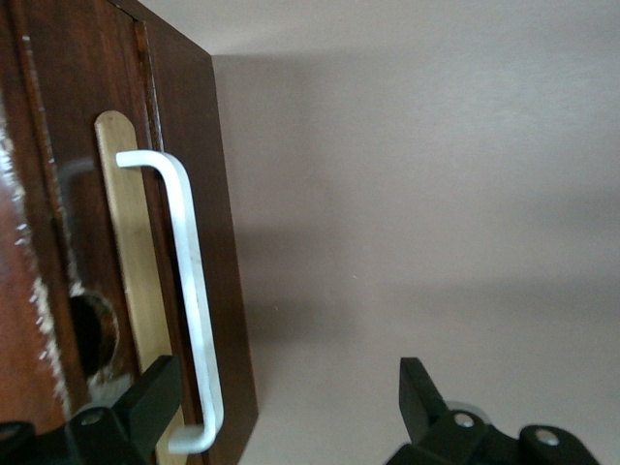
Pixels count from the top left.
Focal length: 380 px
the white handle at [189, 291] distance along gripper axis (centimeters) = 3
required lateral move for the white handle at [189, 291] = left
the white handle at [189, 291] offset above or below gripper aim (wrist camera) (centimeters) = 3 up
